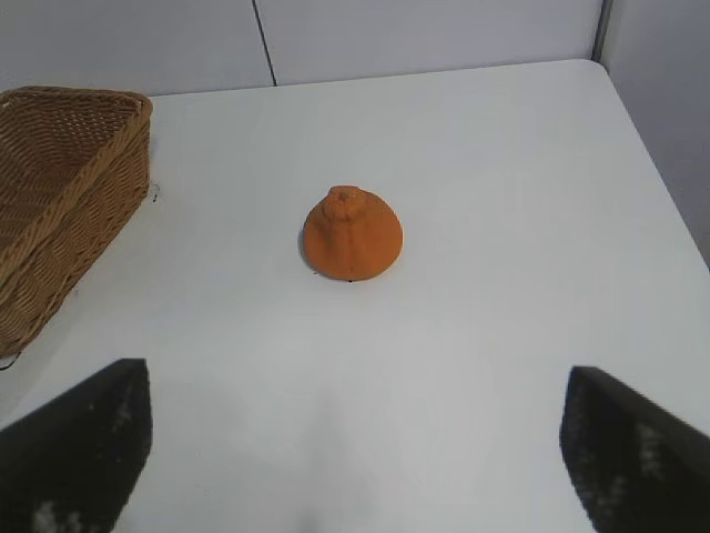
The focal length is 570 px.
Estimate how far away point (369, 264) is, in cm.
50.8
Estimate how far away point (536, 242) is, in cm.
53.3
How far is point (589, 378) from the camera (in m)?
0.112
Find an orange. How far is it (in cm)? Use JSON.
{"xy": [352, 233], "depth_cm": 49.9}
